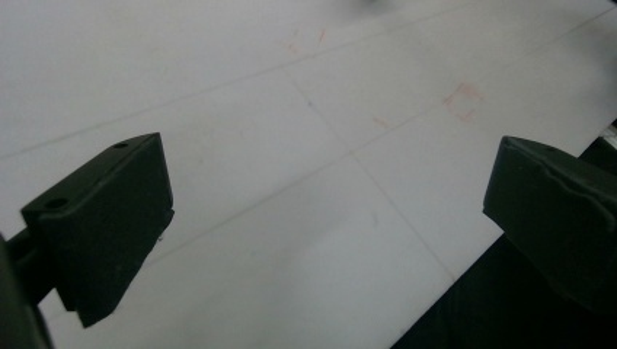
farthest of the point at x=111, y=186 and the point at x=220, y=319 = the point at x=220, y=319
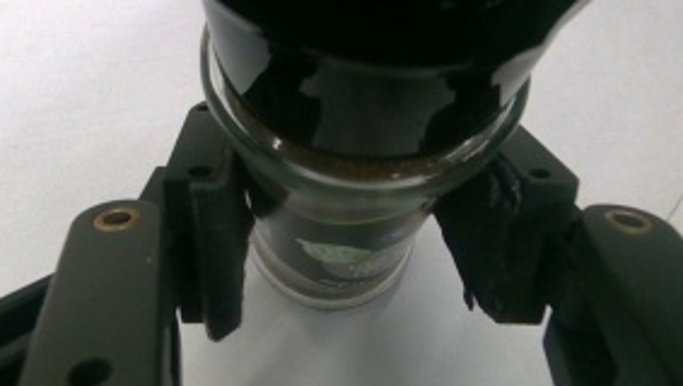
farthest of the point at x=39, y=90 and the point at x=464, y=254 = the point at x=39, y=90
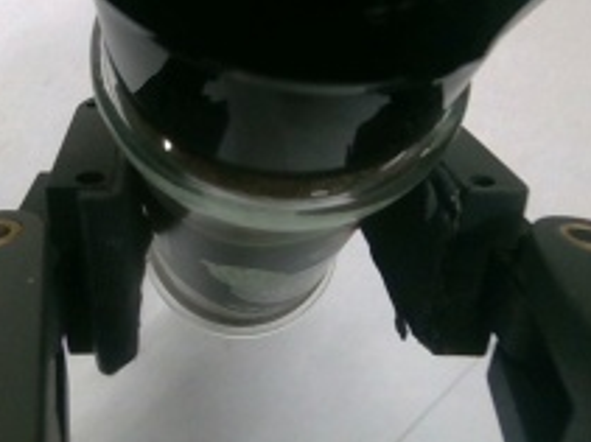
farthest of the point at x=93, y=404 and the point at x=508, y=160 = the point at x=508, y=160
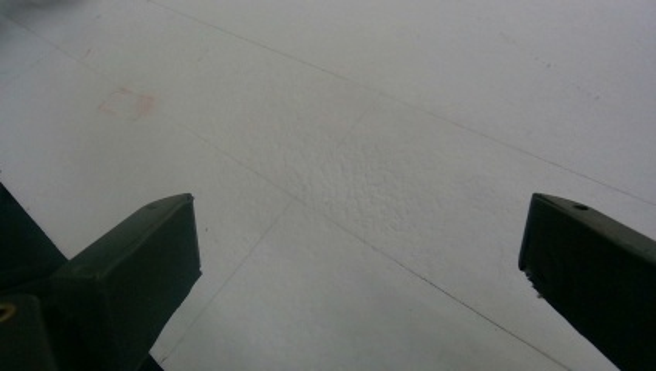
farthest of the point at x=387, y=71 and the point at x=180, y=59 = the point at x=180, y=59
